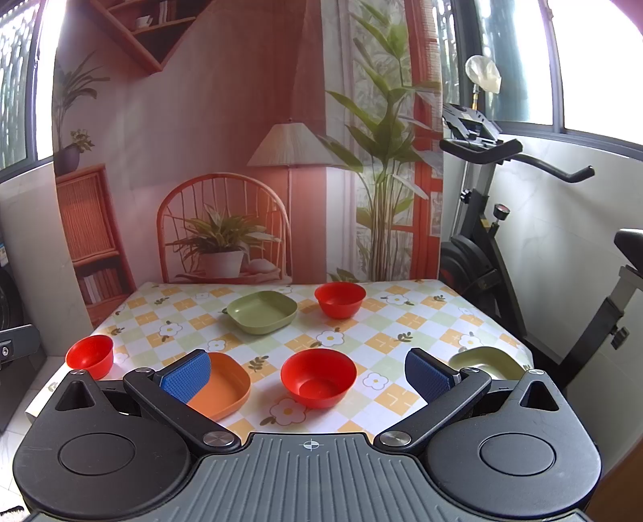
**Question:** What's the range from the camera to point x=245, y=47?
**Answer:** 24.9 in

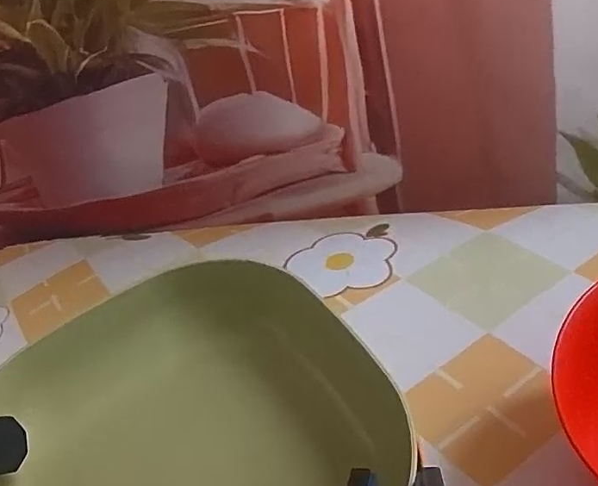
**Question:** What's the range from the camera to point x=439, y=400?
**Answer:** 9.5 in

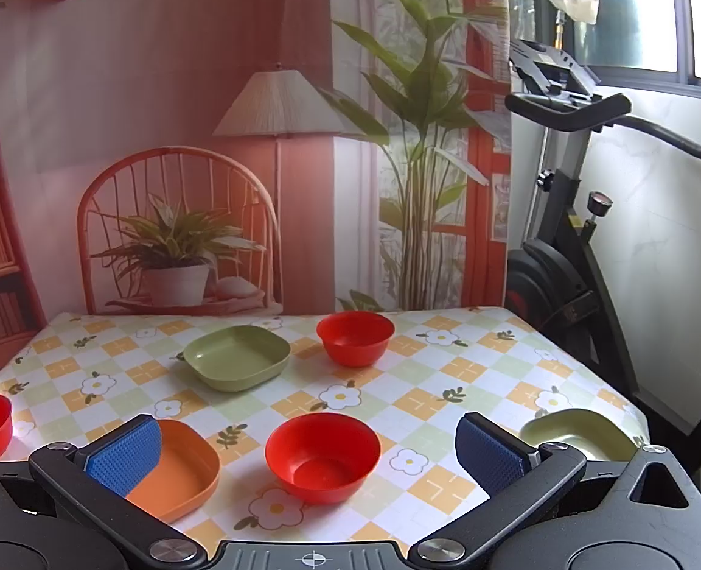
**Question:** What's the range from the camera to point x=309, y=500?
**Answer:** 16.4 in

